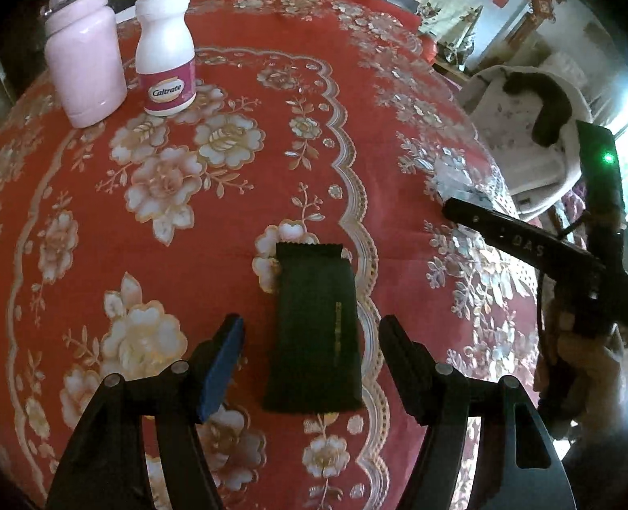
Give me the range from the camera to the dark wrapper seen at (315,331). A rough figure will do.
12 centimeters.

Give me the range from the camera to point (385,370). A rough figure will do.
13 centimeters.

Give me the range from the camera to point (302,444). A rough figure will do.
11 centimeters.

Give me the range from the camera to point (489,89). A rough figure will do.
57 centimeters.

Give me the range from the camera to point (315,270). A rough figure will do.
14 centimeters.

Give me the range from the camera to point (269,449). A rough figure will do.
10 centimeters.

